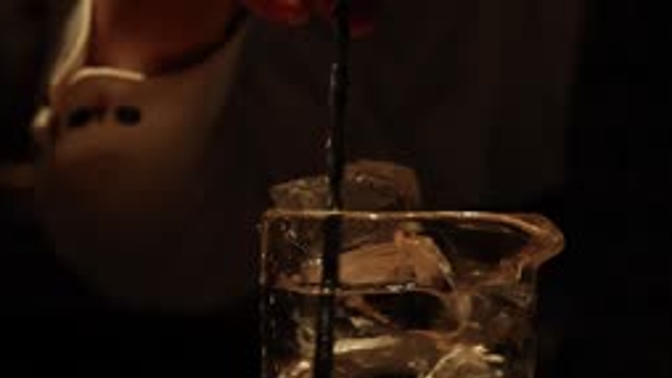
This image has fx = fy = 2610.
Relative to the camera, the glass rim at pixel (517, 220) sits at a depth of 87 centimeters.
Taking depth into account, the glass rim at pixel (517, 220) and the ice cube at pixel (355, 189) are 8 centimeters apart.
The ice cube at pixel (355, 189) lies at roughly 93 centimeters from the camera.
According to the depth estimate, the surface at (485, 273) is 88 centimeters from the camera.
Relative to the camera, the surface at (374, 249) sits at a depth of 87 centimeters.
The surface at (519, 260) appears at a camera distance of 88 centimeters.
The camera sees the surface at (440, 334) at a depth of 87 centimeters.
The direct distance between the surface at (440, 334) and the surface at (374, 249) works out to 4 centimeters.
